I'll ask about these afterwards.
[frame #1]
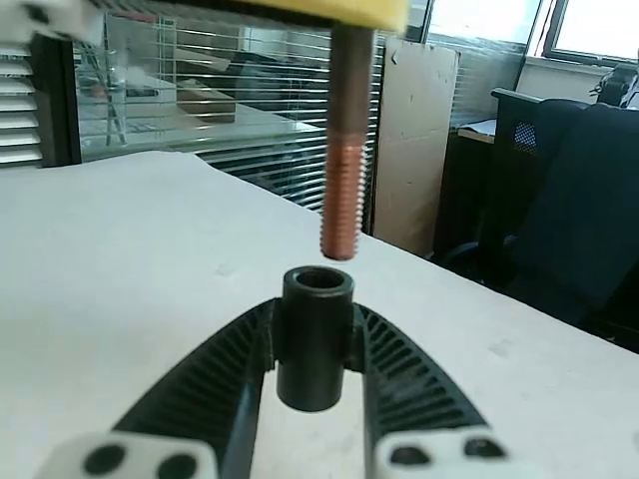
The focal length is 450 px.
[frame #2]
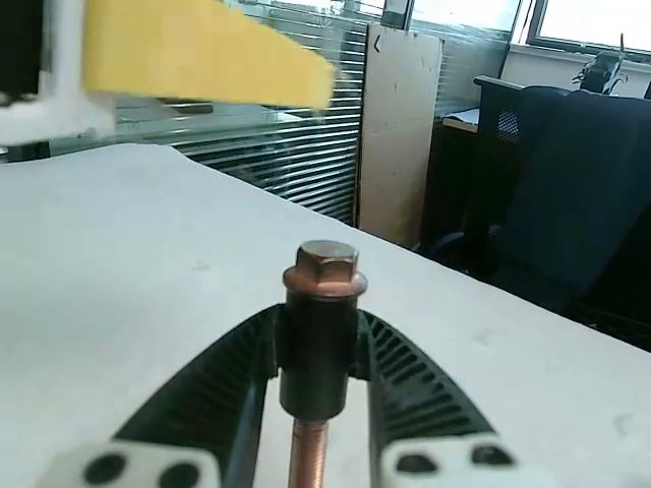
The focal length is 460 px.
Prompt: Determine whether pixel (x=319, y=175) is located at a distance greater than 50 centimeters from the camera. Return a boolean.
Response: True

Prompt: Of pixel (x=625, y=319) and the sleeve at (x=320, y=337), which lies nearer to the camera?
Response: The sleeve at (x=320, y=337) is in front.

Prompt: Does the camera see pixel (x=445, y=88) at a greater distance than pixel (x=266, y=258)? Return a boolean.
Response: True

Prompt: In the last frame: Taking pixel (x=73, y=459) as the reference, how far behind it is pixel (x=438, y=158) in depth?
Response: Depth difference is 146.3 centimeters.

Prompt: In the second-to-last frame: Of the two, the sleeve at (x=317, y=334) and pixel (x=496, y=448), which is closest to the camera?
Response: It's pixel (x=496, y=448).

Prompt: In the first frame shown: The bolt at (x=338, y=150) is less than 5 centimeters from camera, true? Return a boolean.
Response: False

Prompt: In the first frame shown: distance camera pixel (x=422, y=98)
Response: I'd say 123.1 centimeters.

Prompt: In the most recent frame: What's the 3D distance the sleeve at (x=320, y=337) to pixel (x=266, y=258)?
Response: approx 34.5 centimeters

